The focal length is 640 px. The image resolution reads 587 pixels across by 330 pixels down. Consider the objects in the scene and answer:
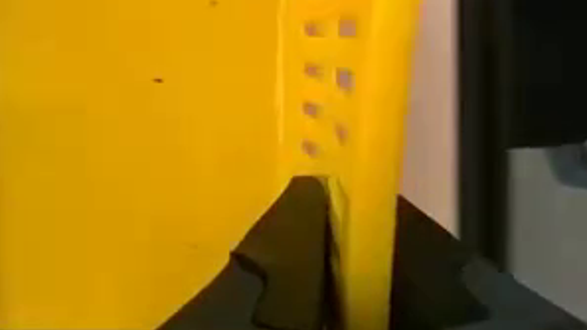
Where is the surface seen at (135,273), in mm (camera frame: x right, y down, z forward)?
(-43, 29, 175)

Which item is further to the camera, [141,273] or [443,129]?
[443,129]

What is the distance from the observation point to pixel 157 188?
0.564 ft

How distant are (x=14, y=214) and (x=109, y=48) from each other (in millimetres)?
51

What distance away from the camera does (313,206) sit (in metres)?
0.092

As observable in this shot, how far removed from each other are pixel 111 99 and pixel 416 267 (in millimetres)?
116

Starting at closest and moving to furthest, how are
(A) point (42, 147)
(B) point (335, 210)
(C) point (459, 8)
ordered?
(B) point (335, 210) < (A) point (42, 147) < (C) point (459, 8)

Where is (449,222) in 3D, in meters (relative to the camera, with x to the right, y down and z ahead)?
(0.049, 0.018, 0.206)

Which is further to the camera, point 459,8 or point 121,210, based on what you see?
point 459,8

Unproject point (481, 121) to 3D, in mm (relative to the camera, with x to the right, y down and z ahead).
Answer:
(60, -14, 206)

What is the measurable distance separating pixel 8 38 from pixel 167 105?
0.146ft

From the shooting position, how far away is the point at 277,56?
16.7 cm

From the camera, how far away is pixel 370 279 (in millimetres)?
79

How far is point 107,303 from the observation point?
17.5 cm

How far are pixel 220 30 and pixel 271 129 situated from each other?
0.029 meters

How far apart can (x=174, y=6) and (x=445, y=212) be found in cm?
10.5

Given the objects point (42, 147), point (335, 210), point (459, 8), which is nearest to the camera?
point (335, 210)

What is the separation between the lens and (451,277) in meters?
0.071

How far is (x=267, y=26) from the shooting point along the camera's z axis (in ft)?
0.545

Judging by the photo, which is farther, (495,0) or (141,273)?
(495,0)

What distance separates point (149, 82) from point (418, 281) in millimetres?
115

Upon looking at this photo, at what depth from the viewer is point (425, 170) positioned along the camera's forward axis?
198 millimetres

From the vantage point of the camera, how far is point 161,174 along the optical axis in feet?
0.562
